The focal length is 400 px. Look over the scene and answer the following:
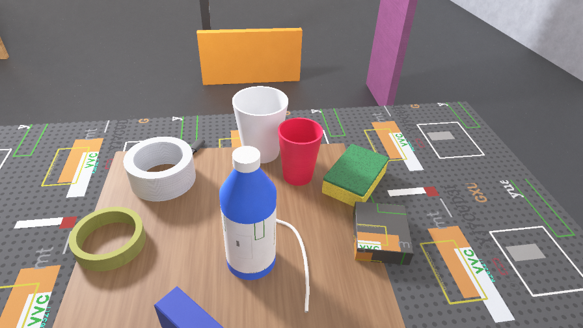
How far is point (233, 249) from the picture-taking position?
1.613 feet

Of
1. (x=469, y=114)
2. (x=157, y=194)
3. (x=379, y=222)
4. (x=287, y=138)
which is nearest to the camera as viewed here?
(x=379, y=222)

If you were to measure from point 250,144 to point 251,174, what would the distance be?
0.246m

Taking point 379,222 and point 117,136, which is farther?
point 117,136

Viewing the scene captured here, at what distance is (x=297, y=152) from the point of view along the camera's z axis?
23.95 inches

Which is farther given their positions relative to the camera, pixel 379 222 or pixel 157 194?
pixel 157 194

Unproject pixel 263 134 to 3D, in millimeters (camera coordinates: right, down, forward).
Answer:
(-45, -48, 654)

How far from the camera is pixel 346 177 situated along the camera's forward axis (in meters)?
0.632

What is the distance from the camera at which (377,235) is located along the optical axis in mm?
553

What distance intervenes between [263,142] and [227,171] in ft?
0.270

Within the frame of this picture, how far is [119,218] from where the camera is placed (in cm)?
58.6

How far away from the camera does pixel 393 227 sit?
56.6 centimetres

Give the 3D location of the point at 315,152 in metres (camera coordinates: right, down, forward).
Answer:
(0.037, -0.018, 0.622)

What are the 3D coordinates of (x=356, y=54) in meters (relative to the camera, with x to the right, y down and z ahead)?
(0.451, -0.765, 2.801)

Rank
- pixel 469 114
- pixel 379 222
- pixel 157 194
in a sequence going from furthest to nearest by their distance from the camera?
1. pixel 469 114
2. pixel 157 194
3. pixel 379 222

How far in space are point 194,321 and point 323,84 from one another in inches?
84.68

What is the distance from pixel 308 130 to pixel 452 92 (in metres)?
2.056

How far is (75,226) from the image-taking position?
21.70 inches

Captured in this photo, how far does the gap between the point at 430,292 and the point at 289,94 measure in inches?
76.22

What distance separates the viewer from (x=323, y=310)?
0.495 meters

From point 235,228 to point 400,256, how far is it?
231mm

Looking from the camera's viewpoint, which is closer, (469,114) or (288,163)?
(288,163)

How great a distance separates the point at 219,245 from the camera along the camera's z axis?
0.566 metres
